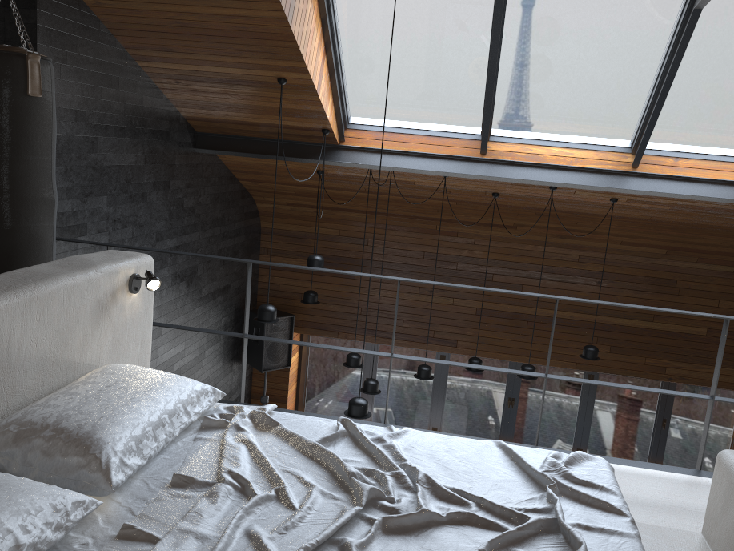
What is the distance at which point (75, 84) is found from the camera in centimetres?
473

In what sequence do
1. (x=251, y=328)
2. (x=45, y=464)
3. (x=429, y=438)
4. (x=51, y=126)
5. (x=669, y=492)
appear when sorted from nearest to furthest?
1. (x=45, y=464)
2. (x=429, y=438)
3. (x=51, y=126)
4. (x=669, y=492)
5. (x=251, y=328)

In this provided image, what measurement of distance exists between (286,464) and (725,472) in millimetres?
1750

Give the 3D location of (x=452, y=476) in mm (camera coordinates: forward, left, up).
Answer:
(2299, -279, -653)

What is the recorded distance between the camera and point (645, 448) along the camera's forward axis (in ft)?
30.1

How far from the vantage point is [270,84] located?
18.1 ft

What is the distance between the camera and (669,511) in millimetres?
3541

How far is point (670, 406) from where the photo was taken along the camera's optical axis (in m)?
9.03

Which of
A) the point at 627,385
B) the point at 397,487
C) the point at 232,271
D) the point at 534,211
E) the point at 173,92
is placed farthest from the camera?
the point at 232,271

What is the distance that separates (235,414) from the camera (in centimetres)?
257

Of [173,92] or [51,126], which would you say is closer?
[51,126]

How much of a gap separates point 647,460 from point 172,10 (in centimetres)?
787

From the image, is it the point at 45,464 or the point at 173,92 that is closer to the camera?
the point at 45,464

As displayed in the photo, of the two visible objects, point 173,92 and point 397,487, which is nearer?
point 397,487

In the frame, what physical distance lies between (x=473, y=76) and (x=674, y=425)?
18.6ft

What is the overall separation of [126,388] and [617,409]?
8.04 metres

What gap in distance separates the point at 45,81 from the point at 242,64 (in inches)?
82.8

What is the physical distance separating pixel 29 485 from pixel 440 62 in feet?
16.1

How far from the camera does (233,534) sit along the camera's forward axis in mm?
1824

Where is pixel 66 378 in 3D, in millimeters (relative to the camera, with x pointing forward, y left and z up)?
(2557, 1082, -371)

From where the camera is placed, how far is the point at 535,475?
7.61 feet

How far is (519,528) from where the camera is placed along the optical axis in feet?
6.38

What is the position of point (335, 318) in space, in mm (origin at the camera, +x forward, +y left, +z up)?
(9108, 400, -550)
